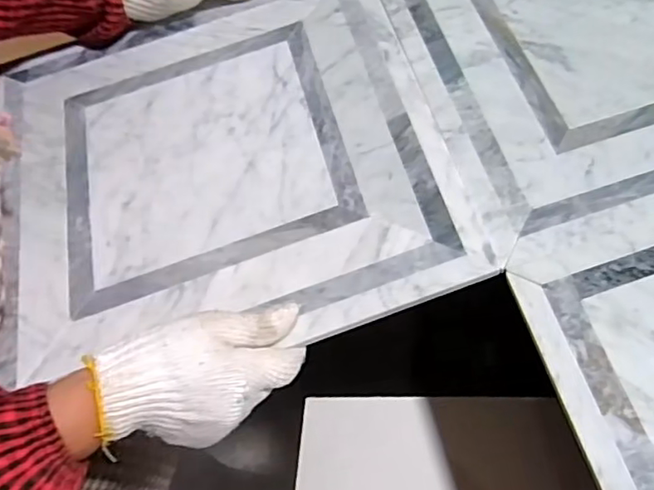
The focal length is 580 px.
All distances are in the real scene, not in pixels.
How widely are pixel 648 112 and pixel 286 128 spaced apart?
1.033 ft

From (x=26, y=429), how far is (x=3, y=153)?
203mm

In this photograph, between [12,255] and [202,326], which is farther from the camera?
[12,255]

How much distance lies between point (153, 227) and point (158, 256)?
30 millimetres

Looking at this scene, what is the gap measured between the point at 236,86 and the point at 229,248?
17.3cm

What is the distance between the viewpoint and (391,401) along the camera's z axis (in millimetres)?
569

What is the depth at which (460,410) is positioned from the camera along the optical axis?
0.555 metres

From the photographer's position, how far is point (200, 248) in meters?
0.489

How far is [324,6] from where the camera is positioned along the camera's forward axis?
58.9cm

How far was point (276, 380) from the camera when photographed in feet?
1.358

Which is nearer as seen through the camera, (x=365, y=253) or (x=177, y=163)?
(x=365, y=253)

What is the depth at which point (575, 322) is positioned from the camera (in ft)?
1.259

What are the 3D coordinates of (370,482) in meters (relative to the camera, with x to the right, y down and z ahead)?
(0.044, 0.218, 0.547)

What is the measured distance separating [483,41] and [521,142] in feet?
0.406

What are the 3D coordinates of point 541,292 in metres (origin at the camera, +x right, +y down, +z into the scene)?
(0.154, 0.034, 0.397)

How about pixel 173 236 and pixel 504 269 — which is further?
pixel 173 236

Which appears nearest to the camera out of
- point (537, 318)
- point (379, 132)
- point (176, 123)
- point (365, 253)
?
point (537, 318)

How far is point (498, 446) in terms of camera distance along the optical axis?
53.5 centimetres

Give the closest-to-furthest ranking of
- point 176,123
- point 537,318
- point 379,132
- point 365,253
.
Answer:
point 537,318 < point 365,253 < point 379,132 < point 176,123

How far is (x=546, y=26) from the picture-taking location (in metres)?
0.512

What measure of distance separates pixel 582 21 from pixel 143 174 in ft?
1.392

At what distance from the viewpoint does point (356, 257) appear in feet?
1.466

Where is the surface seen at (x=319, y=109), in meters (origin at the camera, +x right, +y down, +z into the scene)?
(-0.004, -0.122, 0.525)
